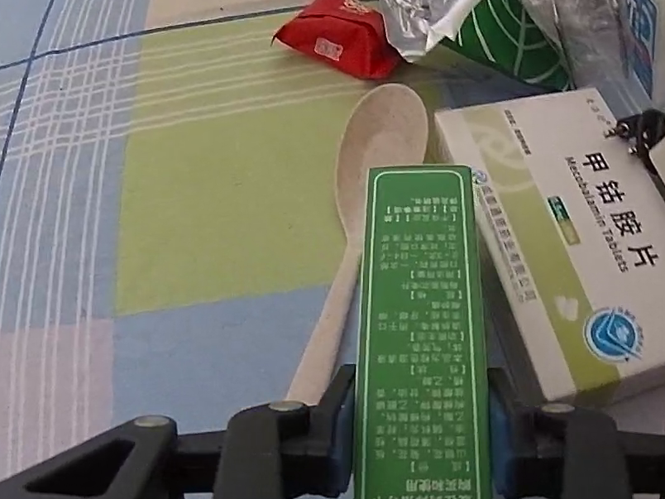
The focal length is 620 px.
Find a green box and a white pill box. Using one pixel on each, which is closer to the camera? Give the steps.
Green box: pixel (424, 445), depth ≈ 12.6 cm
White pill box: pixel (603, 303), depth ≈ 19.0 cm
Comparison: 12.6 < 19.0
Answer: green box
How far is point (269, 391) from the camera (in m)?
0.198
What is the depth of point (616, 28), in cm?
24.2
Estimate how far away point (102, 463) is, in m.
0.080
